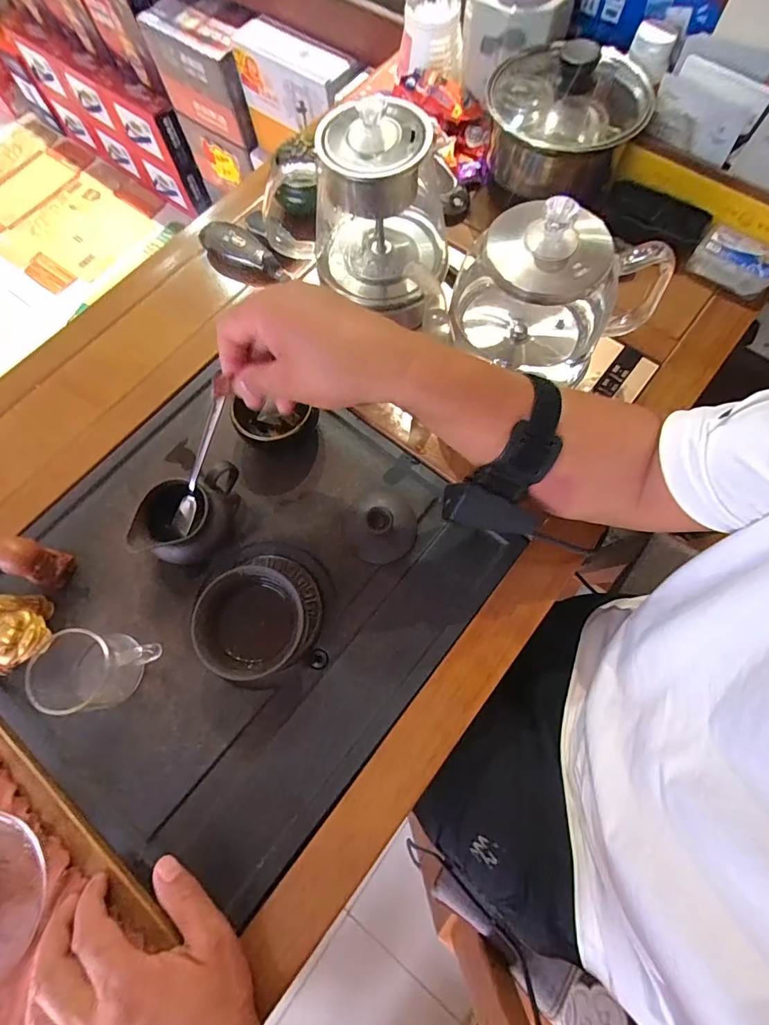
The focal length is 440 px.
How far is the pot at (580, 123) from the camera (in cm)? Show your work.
Edge pixels: (486, 103), (656, 103)
Real size ≈ 17.9 cm
Size in pixels = 656 - 486 = 170 px
Depth = focal length * real size / size in pixels = 440 * 17.9 / 170 = 46.3 cm
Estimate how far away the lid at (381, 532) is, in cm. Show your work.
Edge pixels: (382, 488), (382, 566)
Real size ≈ 7.1 cm
Size in pixels = 566 - 488 = 78 px
Depth = focal length * real size / size in pixels = 440 * 7.1 / 78 = 40.1 cm
